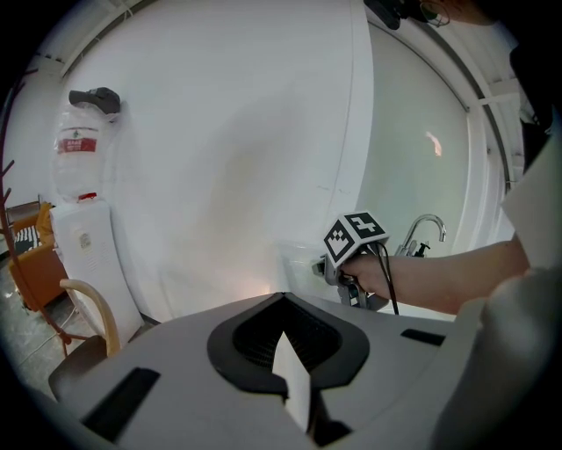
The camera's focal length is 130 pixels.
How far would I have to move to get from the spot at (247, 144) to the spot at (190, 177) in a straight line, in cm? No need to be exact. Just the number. 21
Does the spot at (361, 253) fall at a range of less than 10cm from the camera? No.
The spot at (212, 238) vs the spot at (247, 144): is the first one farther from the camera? Yes.
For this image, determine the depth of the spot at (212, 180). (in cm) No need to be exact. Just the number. 37
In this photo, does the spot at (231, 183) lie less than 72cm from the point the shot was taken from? Yes.
